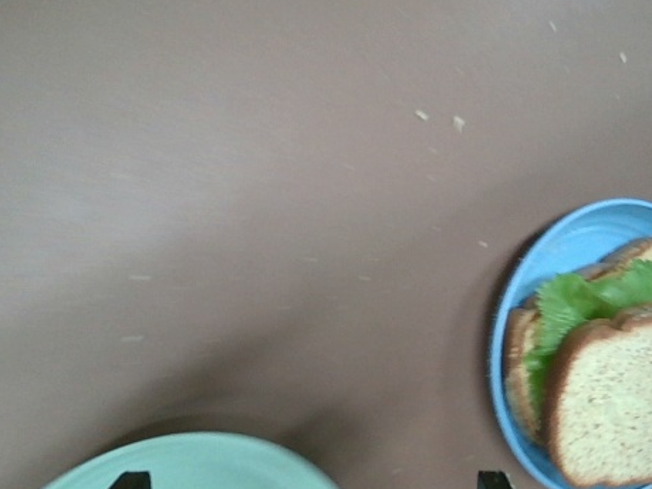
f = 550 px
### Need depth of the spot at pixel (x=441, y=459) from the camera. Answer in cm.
About 33.6 cm

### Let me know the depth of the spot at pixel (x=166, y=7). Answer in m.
About 0.293 m

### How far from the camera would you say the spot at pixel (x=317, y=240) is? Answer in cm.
About 31.5 cm

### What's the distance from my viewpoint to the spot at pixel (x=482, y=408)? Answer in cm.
About 34.6 cm

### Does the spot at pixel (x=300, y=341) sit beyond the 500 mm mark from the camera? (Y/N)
N

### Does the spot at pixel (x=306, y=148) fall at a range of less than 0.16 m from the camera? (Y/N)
N

